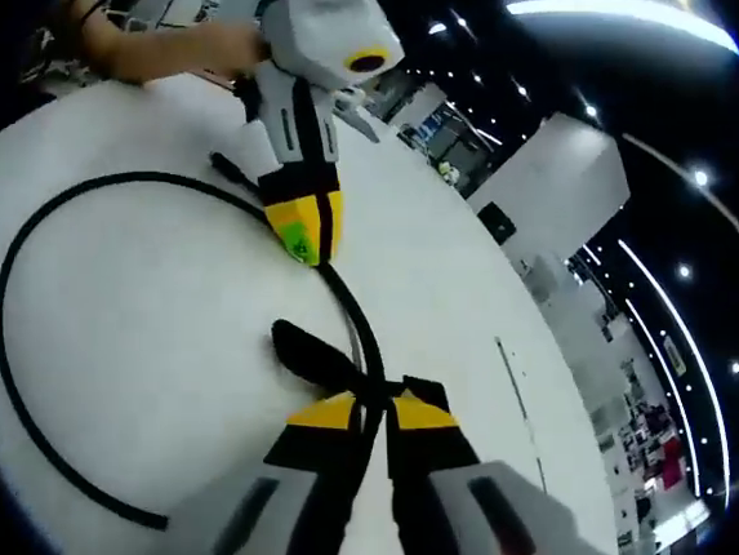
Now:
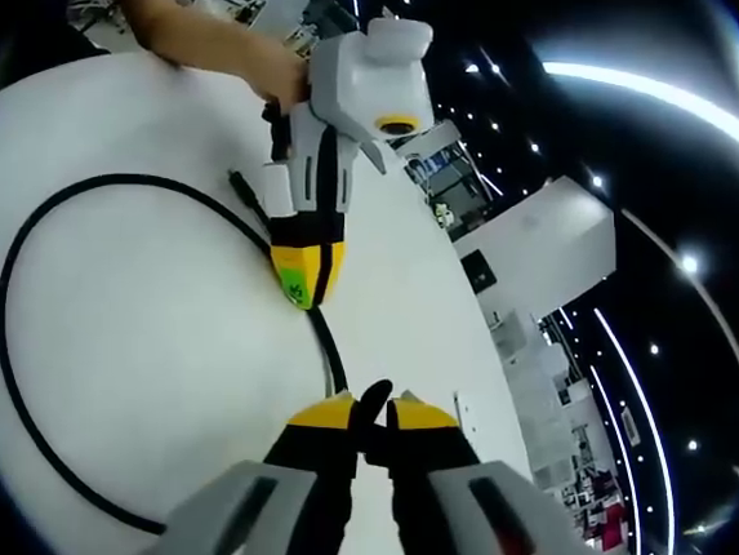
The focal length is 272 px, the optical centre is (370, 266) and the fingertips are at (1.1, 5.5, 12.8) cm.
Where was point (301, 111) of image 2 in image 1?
[265, 69]
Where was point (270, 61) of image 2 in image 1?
[224, 39]
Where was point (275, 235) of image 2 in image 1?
[266, 198]
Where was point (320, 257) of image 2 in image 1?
[318, 209]
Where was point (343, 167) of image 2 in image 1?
[323, 119]
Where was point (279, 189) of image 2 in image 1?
[259, 145]
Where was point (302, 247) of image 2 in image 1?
[294, 199]
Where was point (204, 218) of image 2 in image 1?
[193, 201]
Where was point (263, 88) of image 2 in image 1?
[225, 66]
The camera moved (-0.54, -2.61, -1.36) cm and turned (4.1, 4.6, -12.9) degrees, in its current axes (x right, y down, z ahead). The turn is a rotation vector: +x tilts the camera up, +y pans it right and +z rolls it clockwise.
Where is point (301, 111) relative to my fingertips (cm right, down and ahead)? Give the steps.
In image 1: (265, 69)
Lens distortion: too large to triangulate
Depth ~ 13.9 cm
Right of the camera ~ -4.1 cm
Down from the camera ~ -9.2 cm
From the fingertips = (right, down, depth) - fingertips = (-4.1, -9.2, 13.9) - (1.1, 5.5, 12.8) = (-5.2, -14.7, 1.1) cm
Between the fingers? no
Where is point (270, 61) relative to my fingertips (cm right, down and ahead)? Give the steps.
In image 1: (224, 39)
Lens distortion: too large to triangulate
Depth ~ 14.2 cm
Right of the camera ~ -7.1 cm
Down from the camera ~ -14.5 cm
From the fingertips = (right, down, depth) - fingertips = (-7.1, -14.5, 14.2) - (1.1, 5.5, 12.8) = (-8.2, -20.0, 1.4) cm
Between the fingers? no
